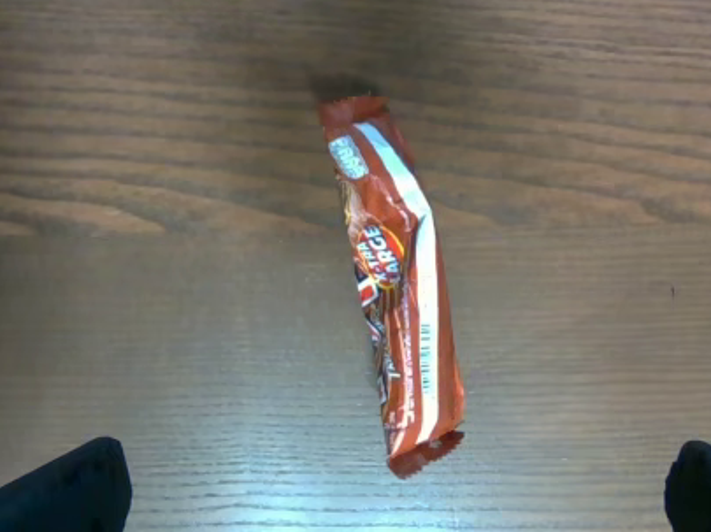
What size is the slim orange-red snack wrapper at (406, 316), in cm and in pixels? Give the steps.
Actual span ≈ 16.9 cm
Edge pixels: (362, 94), (435, 457)
Span in the image = √((435 − 362)² + (457 − 94)²) = 370 px
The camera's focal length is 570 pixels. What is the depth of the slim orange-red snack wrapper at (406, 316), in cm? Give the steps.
Distance = focal length × actual span ÷ span in the image = 570 × 16.9 ÷ 370 = 26.0 cm
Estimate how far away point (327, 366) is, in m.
0.279
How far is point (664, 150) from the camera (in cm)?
29.9
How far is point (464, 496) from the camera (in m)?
0.283
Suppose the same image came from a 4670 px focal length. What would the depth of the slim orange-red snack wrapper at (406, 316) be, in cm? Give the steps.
Distance = focal length × actual span ÷ span in the image = 4670 × 16.9 ÷ 370 = 213.3 cm
